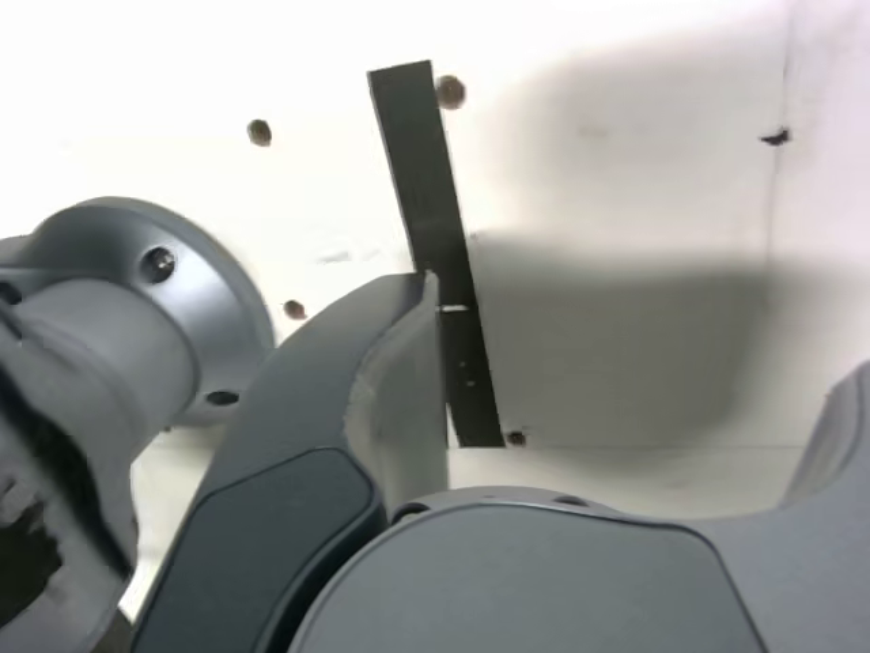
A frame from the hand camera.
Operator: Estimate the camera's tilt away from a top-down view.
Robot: 34 deg
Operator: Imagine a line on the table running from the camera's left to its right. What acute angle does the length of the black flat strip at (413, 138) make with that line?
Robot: 78 deg
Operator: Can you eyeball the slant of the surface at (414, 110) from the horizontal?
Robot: 1 deg
